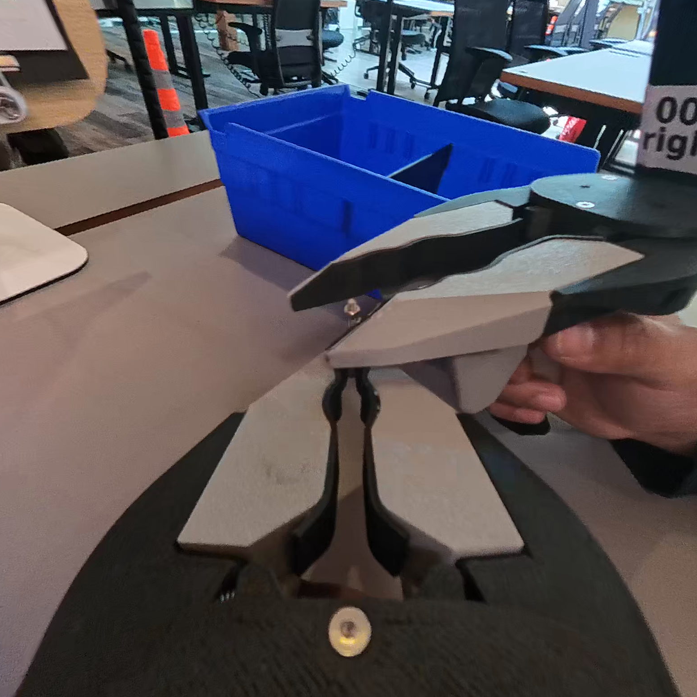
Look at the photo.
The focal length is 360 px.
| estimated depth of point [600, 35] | 483.3 cm |
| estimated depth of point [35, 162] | 178.0 cm |
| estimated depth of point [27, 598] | 14.6 cm |
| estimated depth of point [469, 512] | 6.7 cm |
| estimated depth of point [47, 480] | 18.3 cm |
